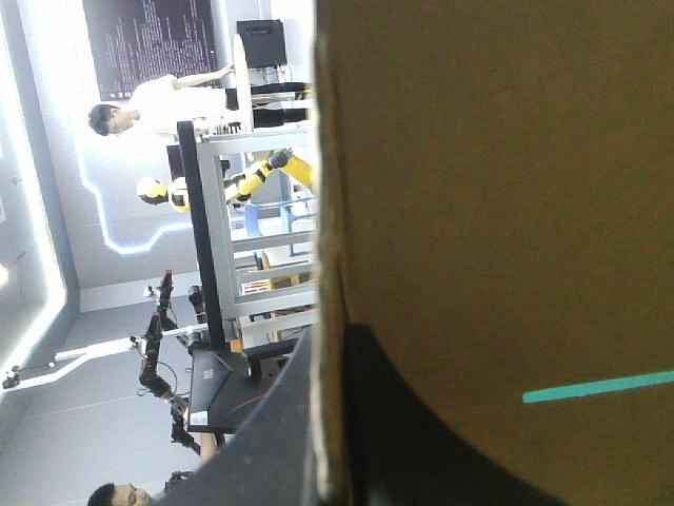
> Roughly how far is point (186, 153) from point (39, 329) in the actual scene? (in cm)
379.2cm
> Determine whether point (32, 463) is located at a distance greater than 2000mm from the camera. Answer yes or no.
Yes
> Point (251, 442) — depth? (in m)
0.073m
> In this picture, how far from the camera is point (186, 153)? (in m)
1.537m
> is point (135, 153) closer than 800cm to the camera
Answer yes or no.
Yes
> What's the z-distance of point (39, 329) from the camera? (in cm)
451.0cm
